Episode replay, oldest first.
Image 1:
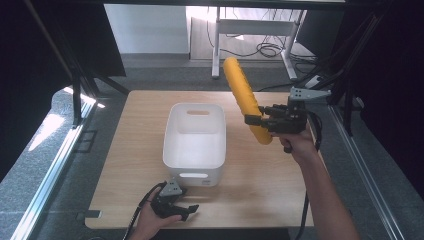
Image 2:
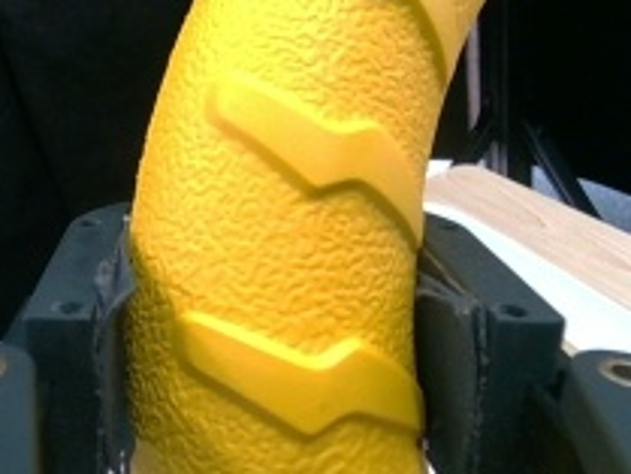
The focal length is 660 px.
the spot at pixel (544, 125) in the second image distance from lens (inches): 60.2
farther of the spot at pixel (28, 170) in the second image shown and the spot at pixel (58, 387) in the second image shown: spot at pixel (28, 170) in the second image shown
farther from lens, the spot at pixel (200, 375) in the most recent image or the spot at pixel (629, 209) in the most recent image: spot at pixel (629, 209) in the most recent image
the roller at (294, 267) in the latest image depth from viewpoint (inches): 3.0
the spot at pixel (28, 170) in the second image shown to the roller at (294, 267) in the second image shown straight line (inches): 51.1
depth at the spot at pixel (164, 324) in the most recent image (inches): 3.0
